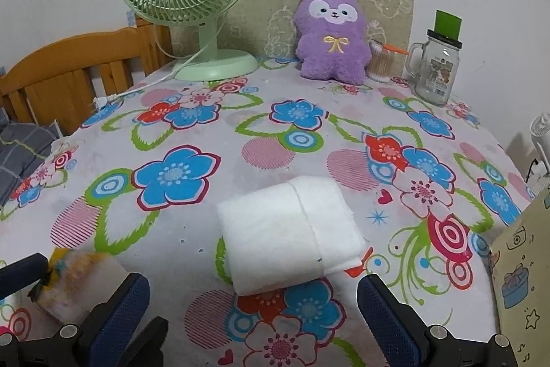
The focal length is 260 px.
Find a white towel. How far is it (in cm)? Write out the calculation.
Location: (293, 233)
Edge pixels: (275, 185), (305, 282)
Span in pixels = sqrt((305 - 275)^2 + (282 - 185)^2) = 102 px
Actual span: about 6.8 cm
Distance = focal length * actual span / span in pixels = 260 * 6.8 / 102 = 17.3 cm
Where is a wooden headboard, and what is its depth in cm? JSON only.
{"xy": [49, 86], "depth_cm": 61.4}
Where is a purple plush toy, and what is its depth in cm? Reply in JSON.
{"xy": [333, 48], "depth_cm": 37.3}
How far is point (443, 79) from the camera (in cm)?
33.7
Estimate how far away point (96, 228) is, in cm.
19.1
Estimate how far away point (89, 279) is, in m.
0.129
